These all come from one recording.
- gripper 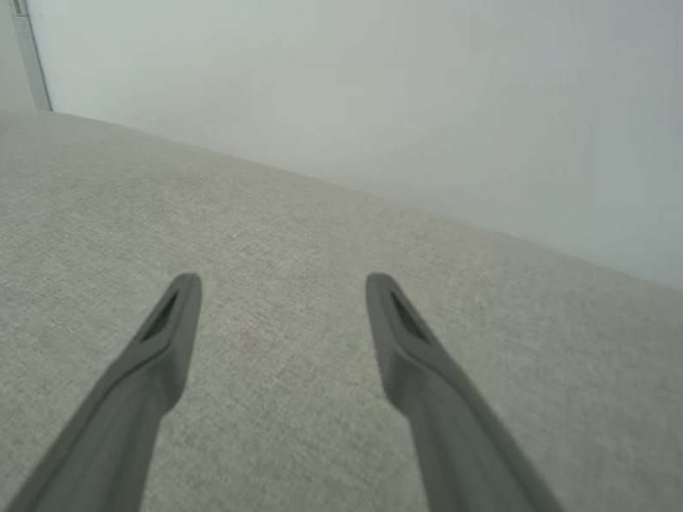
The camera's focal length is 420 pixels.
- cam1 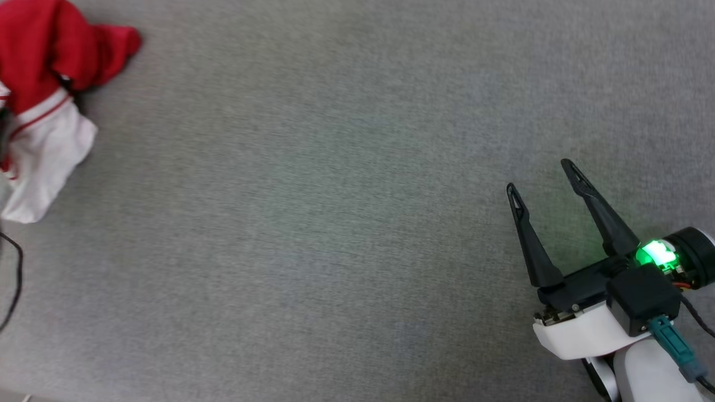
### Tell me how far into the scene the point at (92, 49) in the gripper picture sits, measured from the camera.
approx. 672 millimeters

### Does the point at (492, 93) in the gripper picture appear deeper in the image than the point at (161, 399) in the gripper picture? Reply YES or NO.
YES

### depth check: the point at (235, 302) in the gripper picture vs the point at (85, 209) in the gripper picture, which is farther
the point at (85, 209) in the gripper picture

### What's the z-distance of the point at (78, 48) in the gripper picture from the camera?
approx. 686 millimeters

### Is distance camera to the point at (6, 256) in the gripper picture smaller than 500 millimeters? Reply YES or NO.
YES

